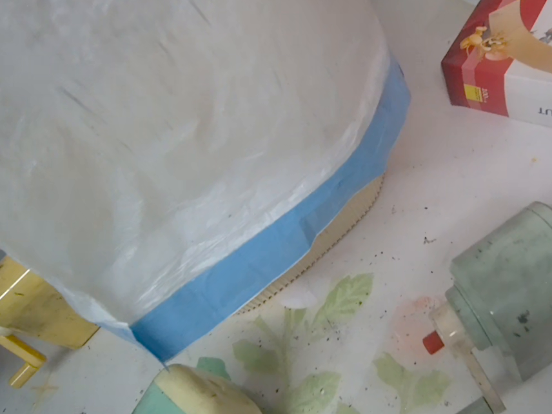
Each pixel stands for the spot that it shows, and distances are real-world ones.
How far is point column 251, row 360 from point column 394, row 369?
111 mm

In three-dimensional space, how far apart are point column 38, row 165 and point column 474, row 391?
238 mm

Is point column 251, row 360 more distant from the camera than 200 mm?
Yes

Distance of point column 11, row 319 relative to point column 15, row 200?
250 mm

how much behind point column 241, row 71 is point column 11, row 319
217 mm

